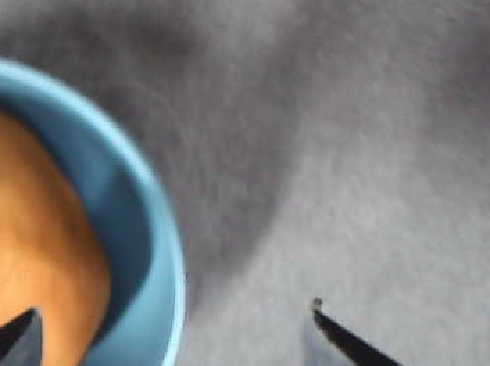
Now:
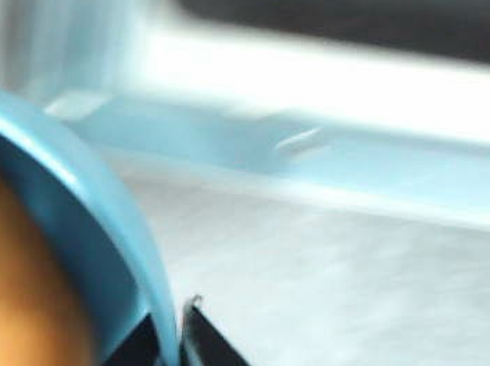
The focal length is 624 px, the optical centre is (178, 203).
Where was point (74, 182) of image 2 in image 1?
moved
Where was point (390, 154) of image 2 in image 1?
out of view
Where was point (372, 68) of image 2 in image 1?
out of view
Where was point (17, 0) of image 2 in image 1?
out of view
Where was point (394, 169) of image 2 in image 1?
out of view
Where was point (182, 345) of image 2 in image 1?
on the gripper
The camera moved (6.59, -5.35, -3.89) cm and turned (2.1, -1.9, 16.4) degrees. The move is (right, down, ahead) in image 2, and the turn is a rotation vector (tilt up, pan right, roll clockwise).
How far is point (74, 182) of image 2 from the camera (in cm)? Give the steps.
In image 1: it moved, so can't triangulate
Depth ≈ 9.7 cm
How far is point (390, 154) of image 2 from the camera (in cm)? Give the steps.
In image 1: out of view, so can't triangulate
Depth ≈ 21.9 cm
